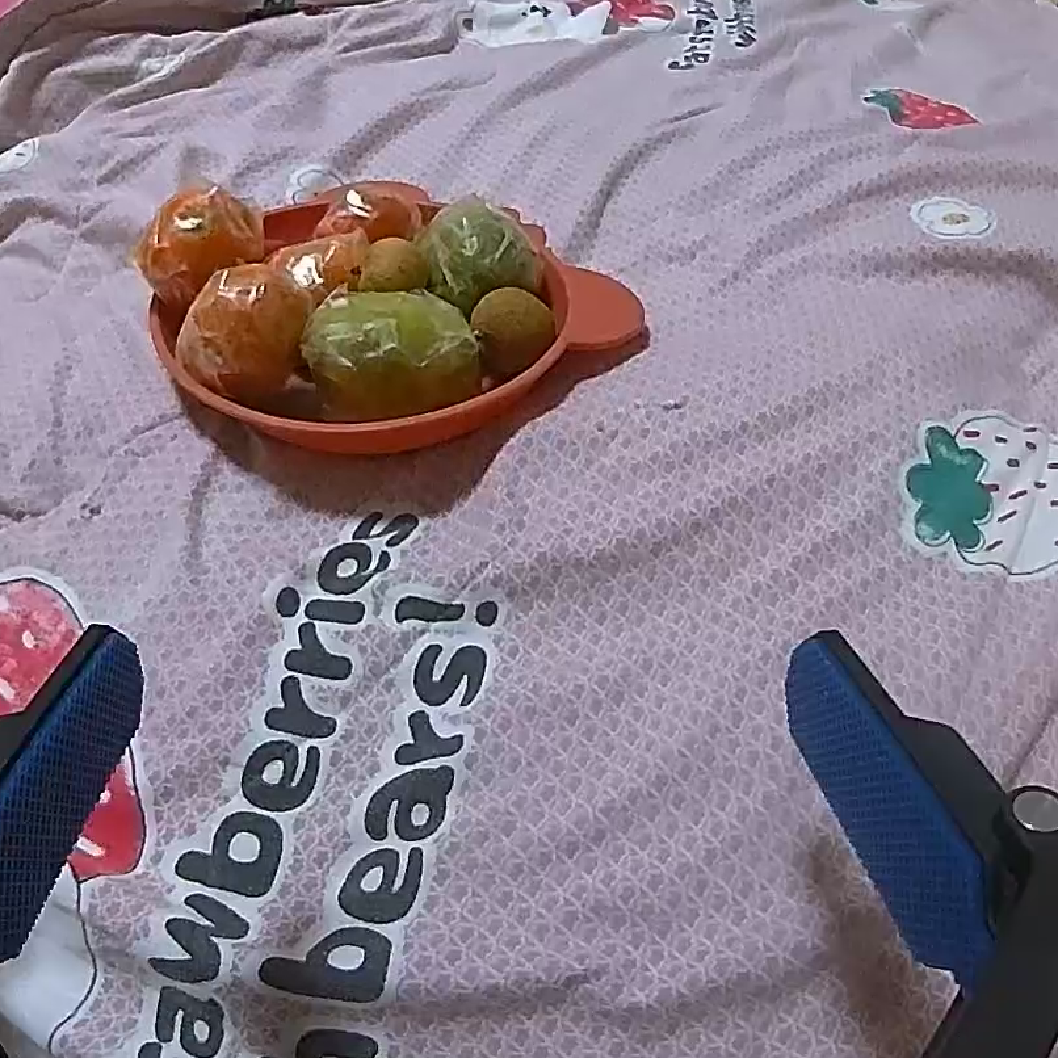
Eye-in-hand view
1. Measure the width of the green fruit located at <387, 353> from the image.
0.049 m
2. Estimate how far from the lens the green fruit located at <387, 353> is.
0.220 m
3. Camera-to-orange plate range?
0.249 m
